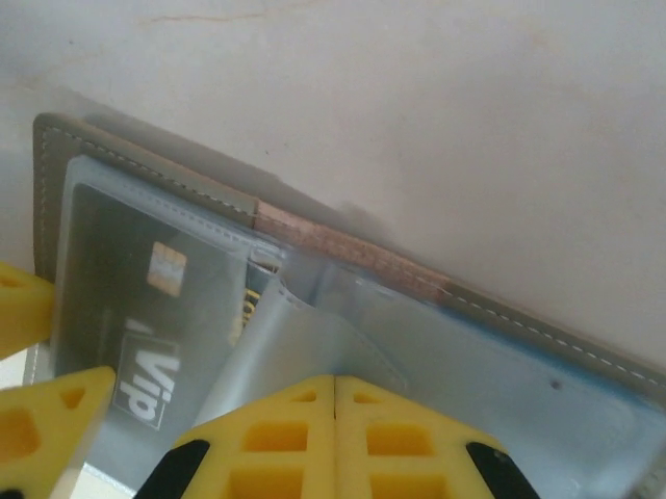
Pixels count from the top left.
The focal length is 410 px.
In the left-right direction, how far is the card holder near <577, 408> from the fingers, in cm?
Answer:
Right: 5.0 cm.
